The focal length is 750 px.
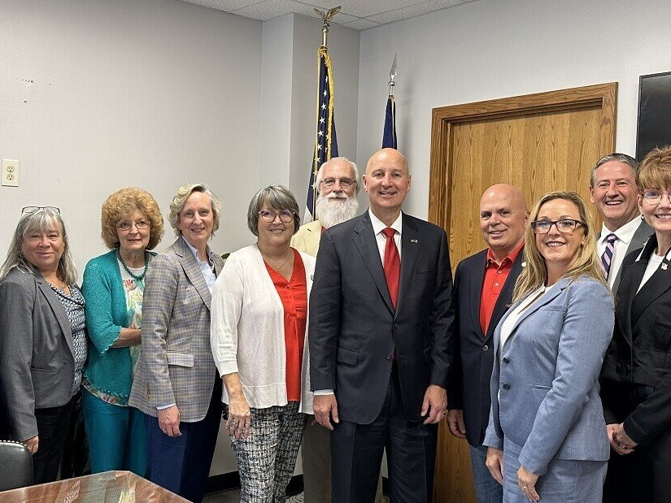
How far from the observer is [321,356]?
2797 mm

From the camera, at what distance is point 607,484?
256cm

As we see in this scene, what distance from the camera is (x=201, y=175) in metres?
4.43

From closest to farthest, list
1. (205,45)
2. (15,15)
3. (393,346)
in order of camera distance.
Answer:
(393,346) < (15,15) < (205,45)

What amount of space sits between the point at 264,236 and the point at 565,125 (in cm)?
185

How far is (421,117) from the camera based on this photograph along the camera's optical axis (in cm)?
452

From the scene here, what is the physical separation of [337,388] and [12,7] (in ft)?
8.23

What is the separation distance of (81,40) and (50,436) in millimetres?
2116

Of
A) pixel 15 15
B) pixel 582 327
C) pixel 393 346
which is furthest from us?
pixel 15 15

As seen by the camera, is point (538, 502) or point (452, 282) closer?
point (538, 502)

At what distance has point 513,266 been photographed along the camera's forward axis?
2763 millimetres

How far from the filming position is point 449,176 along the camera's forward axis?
14.6 ft

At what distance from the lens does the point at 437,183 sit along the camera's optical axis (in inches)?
175

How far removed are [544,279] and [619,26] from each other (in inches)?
70.5

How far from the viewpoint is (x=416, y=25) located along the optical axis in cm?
454

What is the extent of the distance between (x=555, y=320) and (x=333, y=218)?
1.44 meters

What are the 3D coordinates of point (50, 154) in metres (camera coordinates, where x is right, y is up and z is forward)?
(-1.48, 0.50, 3.82)

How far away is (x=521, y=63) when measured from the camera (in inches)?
159

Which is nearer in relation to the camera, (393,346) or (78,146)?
(393,346)

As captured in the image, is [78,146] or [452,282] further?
[78,146]

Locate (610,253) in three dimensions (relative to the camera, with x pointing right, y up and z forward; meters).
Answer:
(1.05, -0.01, 2.89)

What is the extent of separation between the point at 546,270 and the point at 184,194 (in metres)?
1.49

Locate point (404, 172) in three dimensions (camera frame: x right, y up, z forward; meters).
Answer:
(0.27, 0.31, 2.93)
